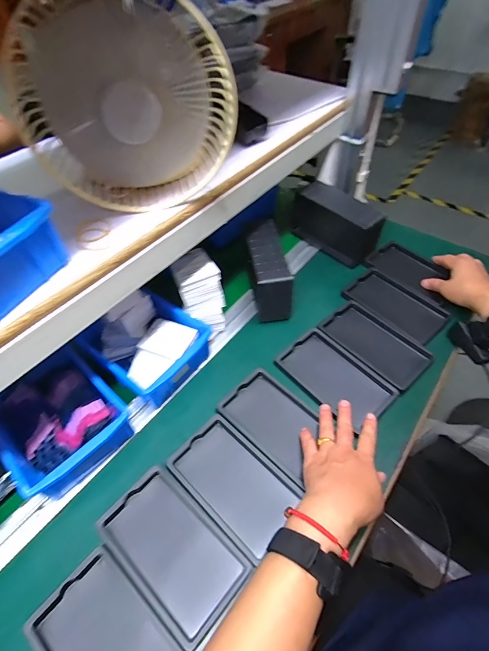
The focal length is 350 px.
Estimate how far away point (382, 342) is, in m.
0.542
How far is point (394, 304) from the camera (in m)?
0.599
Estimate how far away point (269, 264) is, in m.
0.570
